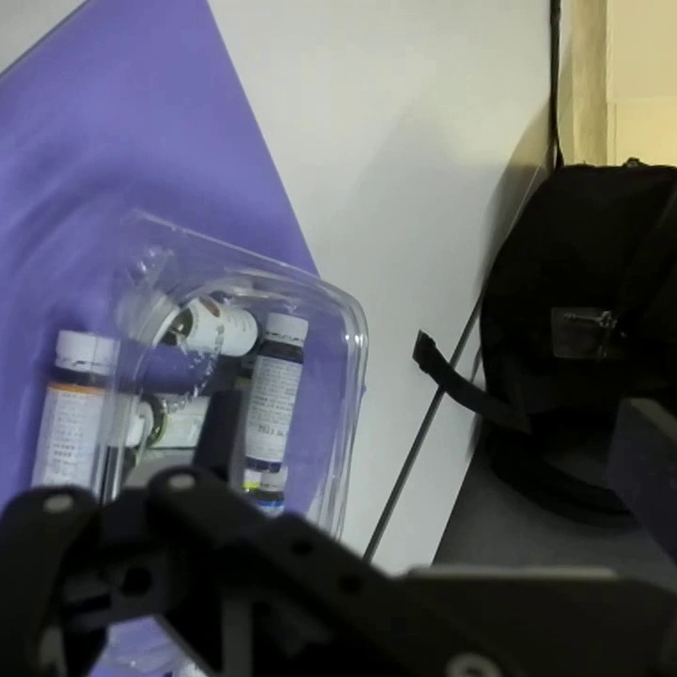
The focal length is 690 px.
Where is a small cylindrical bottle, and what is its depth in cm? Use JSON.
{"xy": [86, 351], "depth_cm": 26.1}
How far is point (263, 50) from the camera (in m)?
0.361
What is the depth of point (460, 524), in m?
0.774
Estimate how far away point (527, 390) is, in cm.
72.6
